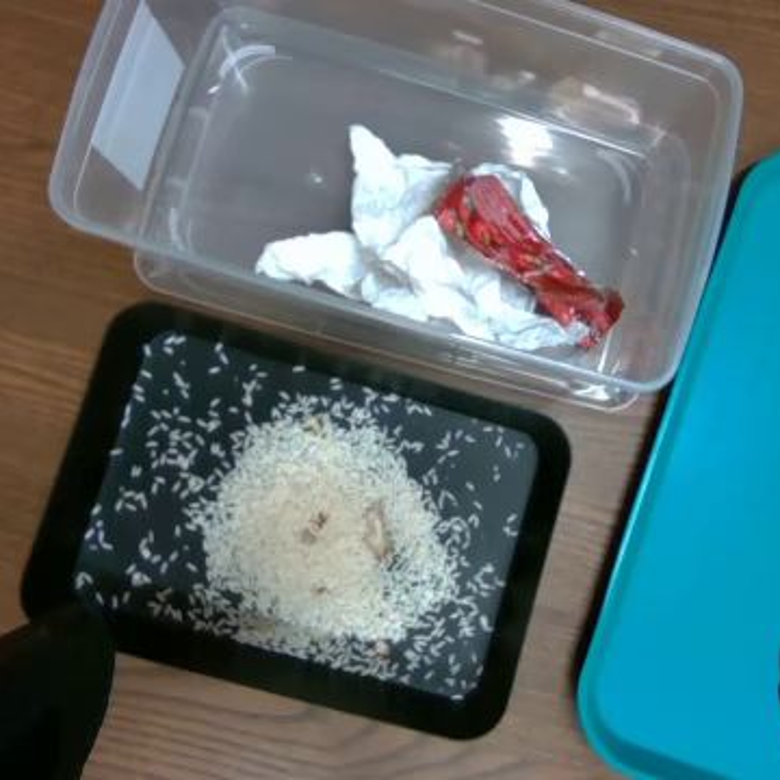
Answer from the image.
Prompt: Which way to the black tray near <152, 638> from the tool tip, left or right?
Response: left

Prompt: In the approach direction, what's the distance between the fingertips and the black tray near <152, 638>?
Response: approximately 232 millimeters

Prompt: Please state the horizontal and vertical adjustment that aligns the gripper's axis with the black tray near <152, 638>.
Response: left: 173 millimeters and down: 236 millimeters

